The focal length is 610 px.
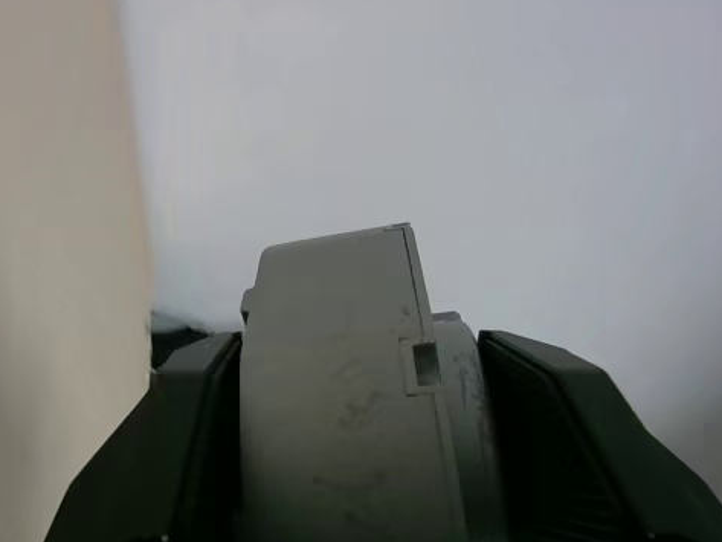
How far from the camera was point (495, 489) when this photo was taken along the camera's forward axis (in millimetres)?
75

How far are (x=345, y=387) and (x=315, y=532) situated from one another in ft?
0.059

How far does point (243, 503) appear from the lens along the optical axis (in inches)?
2.78

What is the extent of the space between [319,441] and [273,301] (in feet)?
0.091

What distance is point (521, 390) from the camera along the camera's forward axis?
79 mm

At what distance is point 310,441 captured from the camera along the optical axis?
72 millimetres

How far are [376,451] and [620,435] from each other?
26 mm

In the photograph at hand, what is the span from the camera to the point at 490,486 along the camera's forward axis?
7.5cm

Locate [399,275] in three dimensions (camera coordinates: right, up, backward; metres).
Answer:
(0.006, -0.001, -0.094)

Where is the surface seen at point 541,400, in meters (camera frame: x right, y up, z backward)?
(0.022, -0.016, -0.074)

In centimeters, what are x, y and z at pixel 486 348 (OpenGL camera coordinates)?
(1.9, -1.2, -9.2)

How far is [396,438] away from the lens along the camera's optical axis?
70 mm

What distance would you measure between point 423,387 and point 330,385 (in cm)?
1.2

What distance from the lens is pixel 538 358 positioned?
78 mm

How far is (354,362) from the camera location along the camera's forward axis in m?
0.079

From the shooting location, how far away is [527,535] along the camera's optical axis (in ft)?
0.244

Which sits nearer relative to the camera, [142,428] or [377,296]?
[142,428]

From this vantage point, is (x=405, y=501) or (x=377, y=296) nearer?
(x=405, y=501)

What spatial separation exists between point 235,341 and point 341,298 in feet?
0.059

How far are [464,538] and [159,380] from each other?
0.040m
